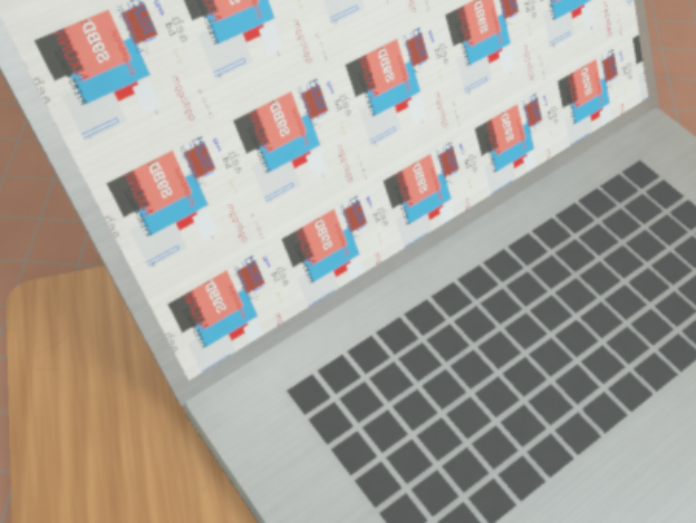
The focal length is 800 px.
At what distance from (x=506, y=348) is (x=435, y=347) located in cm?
3.7

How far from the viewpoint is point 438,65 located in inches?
16.70

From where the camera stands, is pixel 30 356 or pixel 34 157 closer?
pixel 30 356

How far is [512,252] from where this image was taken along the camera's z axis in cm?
45.4

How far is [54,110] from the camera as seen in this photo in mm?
331

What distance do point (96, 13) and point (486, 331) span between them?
244mm

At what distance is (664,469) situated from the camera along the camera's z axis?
385mm

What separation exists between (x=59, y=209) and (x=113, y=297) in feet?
0.252

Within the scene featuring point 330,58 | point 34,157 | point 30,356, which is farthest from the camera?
point 34,157

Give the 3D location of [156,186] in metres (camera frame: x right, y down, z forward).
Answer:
(-0.086, -0.034, 0.362)

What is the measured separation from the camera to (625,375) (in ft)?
1.349

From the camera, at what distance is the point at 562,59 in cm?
46.8

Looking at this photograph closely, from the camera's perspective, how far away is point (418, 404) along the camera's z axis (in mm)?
399

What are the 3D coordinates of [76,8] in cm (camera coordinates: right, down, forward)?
(-11.0, -10.3, 32.6)

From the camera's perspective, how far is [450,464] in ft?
1.254

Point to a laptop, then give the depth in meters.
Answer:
[435,252], 0.452 meters

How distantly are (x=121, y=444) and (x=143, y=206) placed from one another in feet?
0.404

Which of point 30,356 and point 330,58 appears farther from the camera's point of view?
point 30,356
